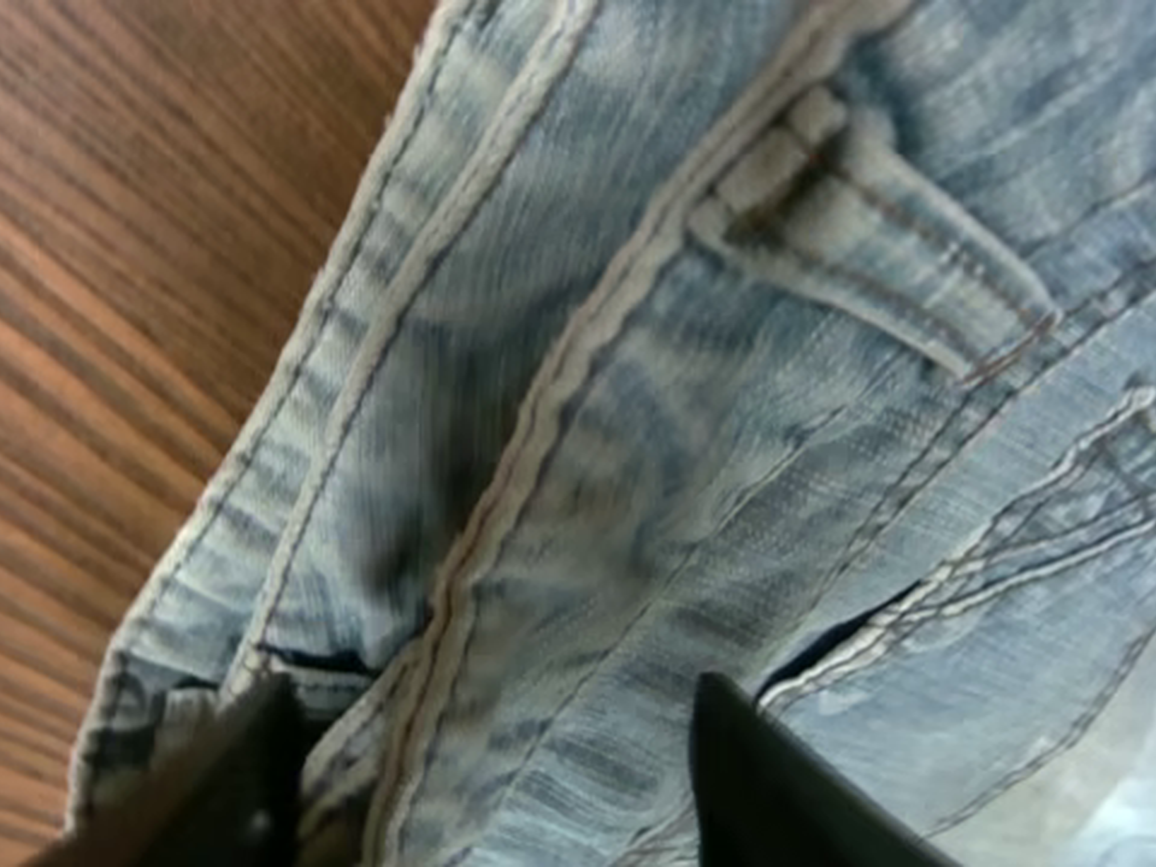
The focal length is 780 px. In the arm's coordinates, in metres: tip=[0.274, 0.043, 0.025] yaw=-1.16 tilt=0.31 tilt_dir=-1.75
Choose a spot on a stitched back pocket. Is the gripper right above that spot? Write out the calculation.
Stitched back pocket: at (1065, 545)
Spot straight below the gripper: (456, 581)
Error right in the picture ≈ 0.130 m
Error up in the picture ≈ -0.029 m (measured in the arm's xy plane; from this camera angle, the point appears above the landing spot)
Picture right, in the arm's axes = (cos(yaw), sin(yaw)) = (cos(-1.16), sin(-1.16)) = (0.399, -0.917)
Picture up, in the arm's axes = (-sin(yaw), cos(yaw)) = (0.917, 0.399)
Move = error right × picture right + error up × picture up = 0.130 × (0.399, -0.917) + (-0.029) × (0.917, 0.399) = (0.025, -0.131) m
Target = tip + move = (0.274, 0.043) + (0.025, -0.131) = (0.299, -0.088) m
Distance to move = √(0.025² + (-0.131)²) = 0.133 m
Lined up (within 0.02 m)? 0.133 ≥ 0.02, so no
